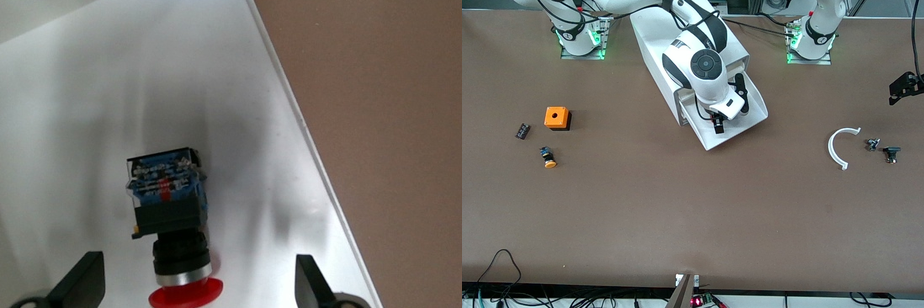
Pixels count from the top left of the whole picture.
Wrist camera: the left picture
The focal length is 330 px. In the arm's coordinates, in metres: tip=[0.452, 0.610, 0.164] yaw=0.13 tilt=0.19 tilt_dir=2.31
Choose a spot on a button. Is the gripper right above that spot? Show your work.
Button: pixel (166, 193)
Spot straight below the gripper: (203, 261)
Error right in the picture ~ -0.018 m
Error up in the picture ~ 0.035 m
Picture right, in the arm's axes = (cos(yaw), sin(yaw)) = (cos(0.13), sin(0.13)) = (0.992, 0.130)
Picture up, in the arm's axes = (-sin(yaw), cos(yaw)) = (-0.130, 0.992)
Move = error right * picture right + error up * picture up = -0.018 * (0.992, 0.130) + 0.035 * (-0.130, 0.992) = (-0.022, 0.032) m
New position = tip + move = (0.452, 0.610) + (-0.022, 0.032) = (0.430, 0.642) m
Length of the move = sqrt((-0.022)**2 + 0.032**2) = 0.039 m
Lined up (within 0.02 m)? 0.039 >= 0.02, so no
